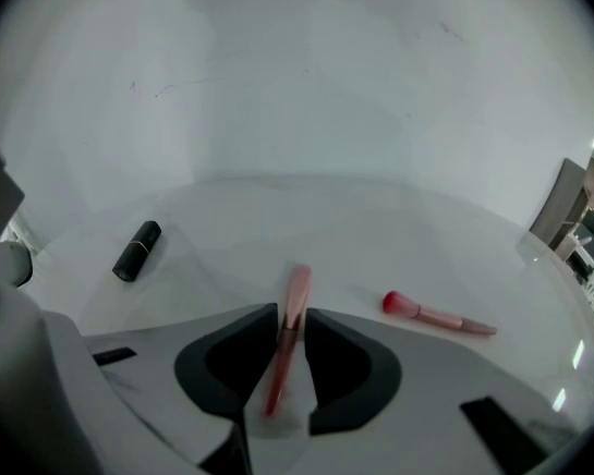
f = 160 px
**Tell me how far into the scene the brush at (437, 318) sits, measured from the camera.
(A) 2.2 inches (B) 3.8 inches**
B

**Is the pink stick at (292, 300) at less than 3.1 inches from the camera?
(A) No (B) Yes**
A

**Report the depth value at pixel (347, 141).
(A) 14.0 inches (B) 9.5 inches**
B

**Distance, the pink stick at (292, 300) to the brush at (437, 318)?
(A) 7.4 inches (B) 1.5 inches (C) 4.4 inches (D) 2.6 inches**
C

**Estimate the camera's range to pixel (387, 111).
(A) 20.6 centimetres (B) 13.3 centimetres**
A

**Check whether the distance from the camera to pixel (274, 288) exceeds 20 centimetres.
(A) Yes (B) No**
B

